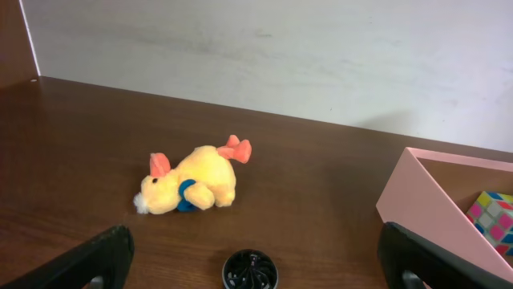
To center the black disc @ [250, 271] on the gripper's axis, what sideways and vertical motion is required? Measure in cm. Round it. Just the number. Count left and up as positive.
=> (1, -14)
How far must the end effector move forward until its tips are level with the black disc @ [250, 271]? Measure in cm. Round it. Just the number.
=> 9
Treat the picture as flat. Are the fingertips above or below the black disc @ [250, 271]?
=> above
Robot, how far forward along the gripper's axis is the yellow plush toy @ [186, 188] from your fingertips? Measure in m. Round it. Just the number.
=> 0.18
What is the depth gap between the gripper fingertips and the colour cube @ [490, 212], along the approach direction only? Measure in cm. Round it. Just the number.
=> 19
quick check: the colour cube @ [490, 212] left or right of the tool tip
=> right
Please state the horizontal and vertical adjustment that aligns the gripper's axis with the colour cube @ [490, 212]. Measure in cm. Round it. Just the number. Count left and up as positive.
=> (-30, -15)
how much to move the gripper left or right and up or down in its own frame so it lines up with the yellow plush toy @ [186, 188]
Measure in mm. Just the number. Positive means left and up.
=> (82, -105)
